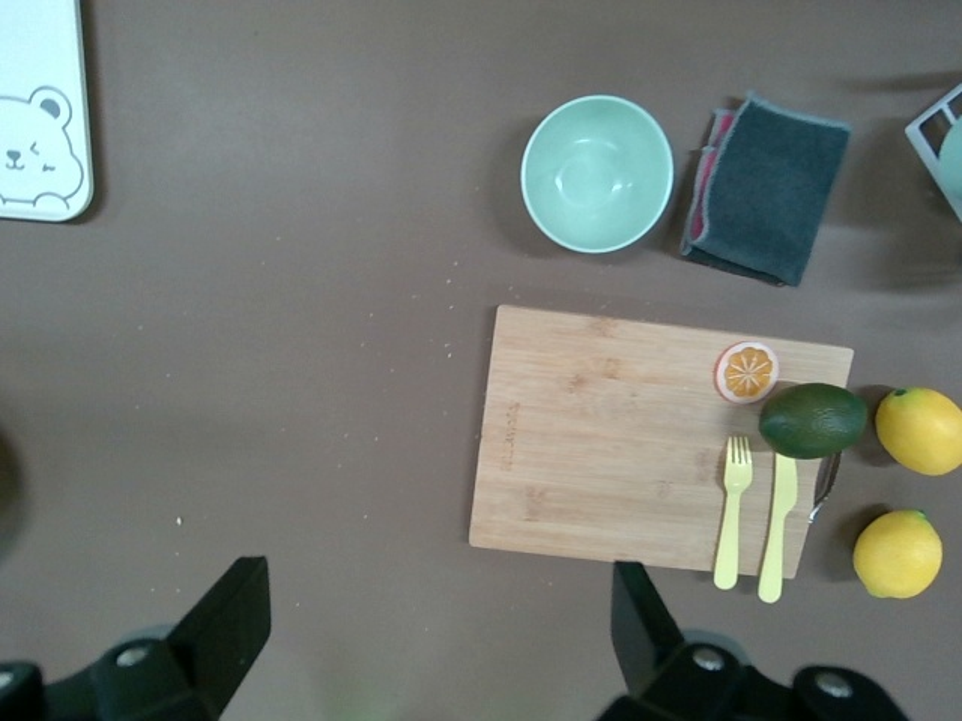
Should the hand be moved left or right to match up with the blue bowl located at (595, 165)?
Right
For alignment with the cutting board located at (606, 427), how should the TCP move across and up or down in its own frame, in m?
0.13 meters to the right and 0.04 meters down
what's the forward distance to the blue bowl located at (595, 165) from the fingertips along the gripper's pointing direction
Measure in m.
0.35 meters
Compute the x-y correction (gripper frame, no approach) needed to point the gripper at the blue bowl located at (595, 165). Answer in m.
0.11 meters to the right and 0.19 meters up
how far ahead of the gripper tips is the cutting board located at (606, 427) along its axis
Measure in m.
0.38 meters
